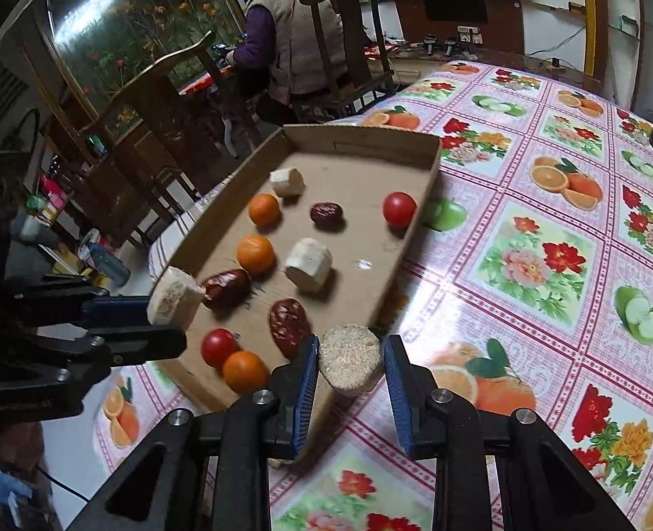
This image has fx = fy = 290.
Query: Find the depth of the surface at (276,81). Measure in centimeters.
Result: Approximately 116.0 centimeters
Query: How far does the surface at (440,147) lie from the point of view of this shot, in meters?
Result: Approximately 0.237 meters
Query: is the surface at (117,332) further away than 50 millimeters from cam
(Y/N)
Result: Y
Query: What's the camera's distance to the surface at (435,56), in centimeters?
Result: Approximately 155.1 centimeters
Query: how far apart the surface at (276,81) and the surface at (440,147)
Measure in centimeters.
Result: Approximately 125.9 centimeters
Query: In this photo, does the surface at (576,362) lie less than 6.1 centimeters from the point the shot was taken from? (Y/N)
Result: N
